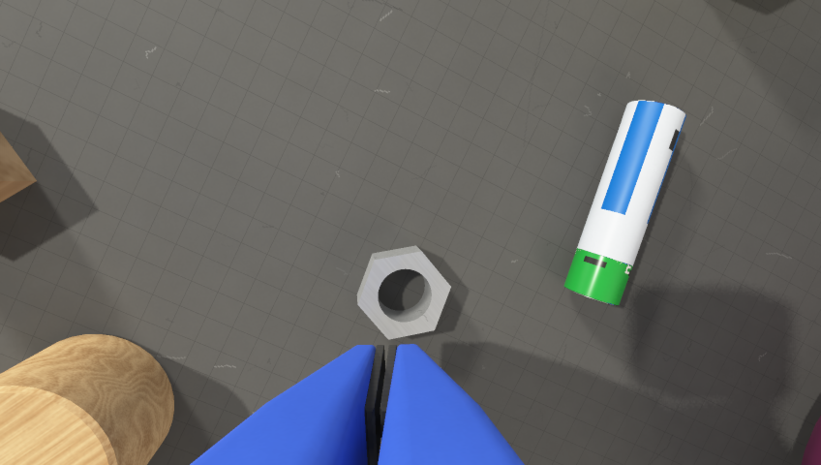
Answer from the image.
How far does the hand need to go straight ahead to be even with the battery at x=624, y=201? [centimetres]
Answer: 4.4
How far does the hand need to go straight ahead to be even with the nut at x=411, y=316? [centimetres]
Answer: 3.6
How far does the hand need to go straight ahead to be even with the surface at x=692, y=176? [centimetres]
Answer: 6.7
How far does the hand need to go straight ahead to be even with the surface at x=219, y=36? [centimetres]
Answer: 4.9
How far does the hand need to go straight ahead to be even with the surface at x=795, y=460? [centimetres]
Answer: 5.9
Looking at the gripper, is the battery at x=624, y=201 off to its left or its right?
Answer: right
